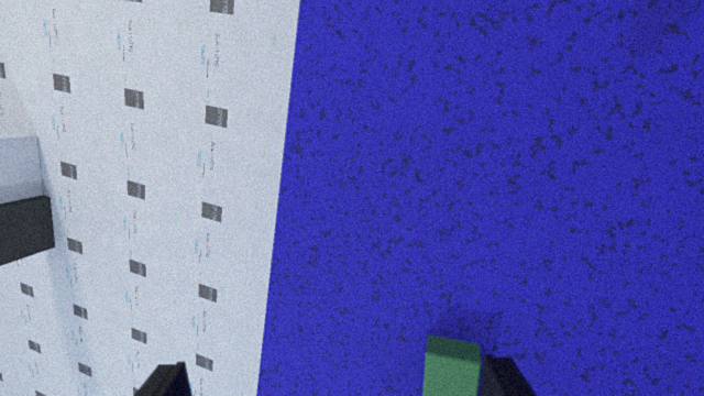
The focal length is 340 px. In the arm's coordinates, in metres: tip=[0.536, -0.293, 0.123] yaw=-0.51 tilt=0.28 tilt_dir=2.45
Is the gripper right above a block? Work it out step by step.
Block: at (451, 367)
Going straight down, the gripper lands at: (389, 257)
Gap right in the image ~ 0.032 m
Gap up in the image ~ -0.047 m
Image right, in the arm's axes = (cos(yaw), sin(yaw)) = (cos(-0.51), sin(-0.51)) = (0.873, -0.488)
Image up, in the arm's axes = (-sin(yaw), cos(yaw)) = (0.488, 0.873)
Move = gap right * image right + gap up * image up = 0.032 * (0.873, -0.488) + (-0.047) * (0.488, 0.873) = (0.005, -0.057) m
New position = tip + move = (0.536, -0.293) + (0.005, -0.057) = (0.541, -0.350) m
Length of the move = sqrt(0.005**2 + (-0.057)**2) = 0.057 m
Lined up (within 0.02 m)? 0.057 >= 0.02, so no
